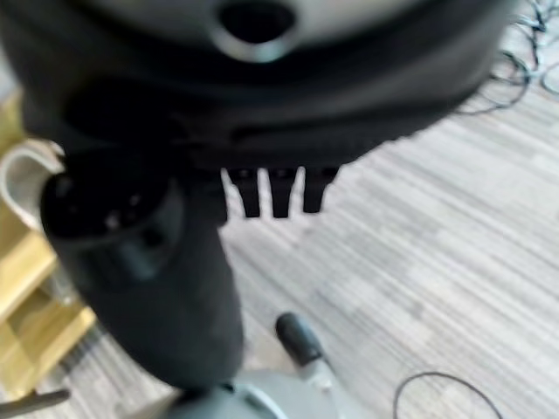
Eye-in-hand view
- which nearer the spot at pixel (355, 44) or the spot at pixel (457, 281): the spot at pixel (355, 44)
- the spot at pixel (457, 281) → the spot at pixel (86, 356) length: 82 centimeters
- camera-to-spot at pixel (229, 387) distance: 11 centimeters
- the spot at pixel (226, 242) camera distance: 65 centimeters
- depth at the spot at pixel (523, 111): 63 centimeters
- depth of the spot at pixel (529, 143): 60 centimeters
